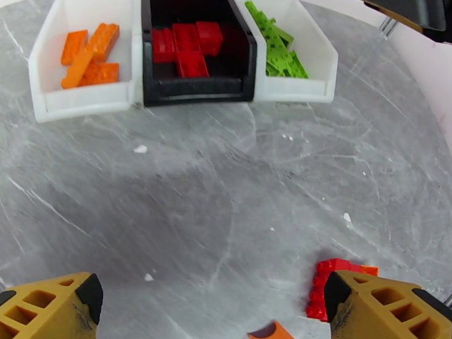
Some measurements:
If this image had been mistakenly mirrored left-to-right, on which side of the small orange brick near (76, 39) would the red block near (209, 31) appear, right or left?
Answer:
left
If a box is put right beside the small orange brick near (76, 39) on its right-hand side in the picture, is it horizontally closer to the red block near (209, 31) than the small orange brick near (76, 39) is?
Answer:
yes
